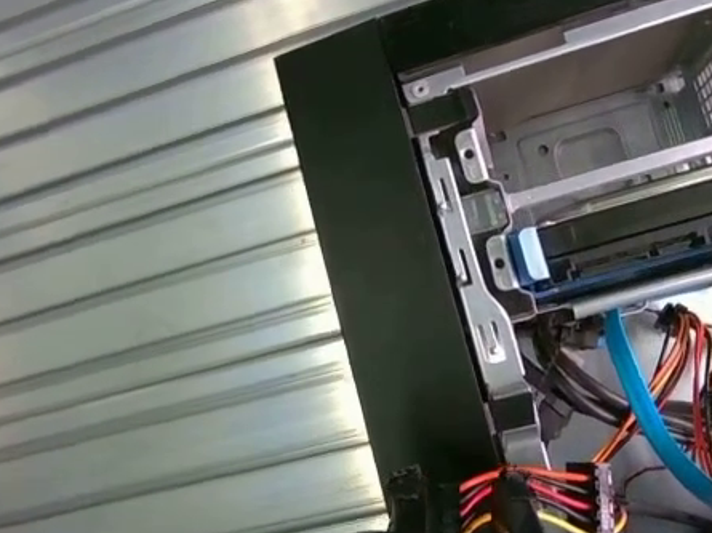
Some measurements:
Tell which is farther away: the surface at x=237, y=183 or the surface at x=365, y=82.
The surface at x=237, y=183.

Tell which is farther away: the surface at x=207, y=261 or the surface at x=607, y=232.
The surface at x=207, y=261.

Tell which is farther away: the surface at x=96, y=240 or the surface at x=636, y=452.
The surface at x=96, y=240.

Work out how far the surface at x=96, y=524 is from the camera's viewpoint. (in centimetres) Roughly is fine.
Approx. 40 centimetres.

